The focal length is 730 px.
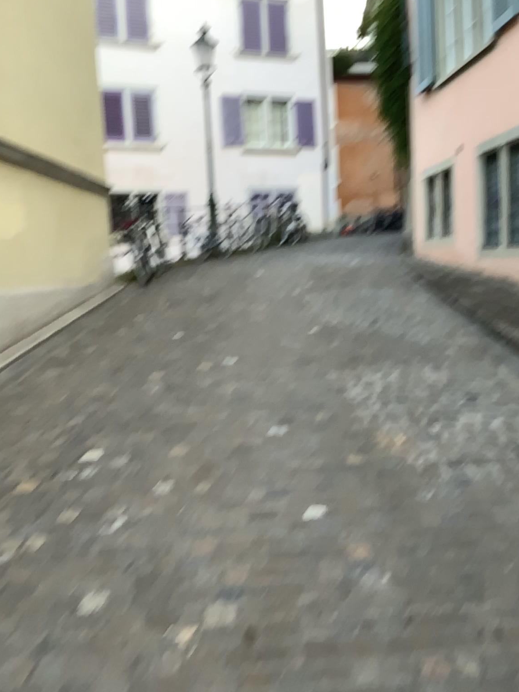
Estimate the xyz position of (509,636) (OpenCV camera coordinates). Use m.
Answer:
(0.73, 0.84, 2.16)

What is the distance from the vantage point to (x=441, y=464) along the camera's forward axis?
135 inches

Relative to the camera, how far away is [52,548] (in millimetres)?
2727

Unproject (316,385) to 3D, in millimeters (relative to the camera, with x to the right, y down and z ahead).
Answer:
(368, 255, 4676)

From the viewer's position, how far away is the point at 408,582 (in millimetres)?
2442

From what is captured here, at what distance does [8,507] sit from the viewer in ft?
10.0

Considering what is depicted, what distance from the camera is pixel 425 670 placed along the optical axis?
2023 mm

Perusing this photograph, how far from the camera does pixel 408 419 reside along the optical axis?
4.03 metres

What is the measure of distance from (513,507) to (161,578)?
1413mm

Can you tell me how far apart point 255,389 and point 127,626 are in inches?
96.7

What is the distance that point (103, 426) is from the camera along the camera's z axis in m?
3.93

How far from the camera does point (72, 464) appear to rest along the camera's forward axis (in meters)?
3.45

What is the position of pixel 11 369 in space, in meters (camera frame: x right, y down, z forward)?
(-1.65, 0.15, 4.88)

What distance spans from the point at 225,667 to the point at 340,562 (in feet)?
2.12

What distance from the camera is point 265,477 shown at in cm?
330

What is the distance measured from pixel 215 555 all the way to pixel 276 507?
0.44 m

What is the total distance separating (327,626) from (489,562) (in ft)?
2.28
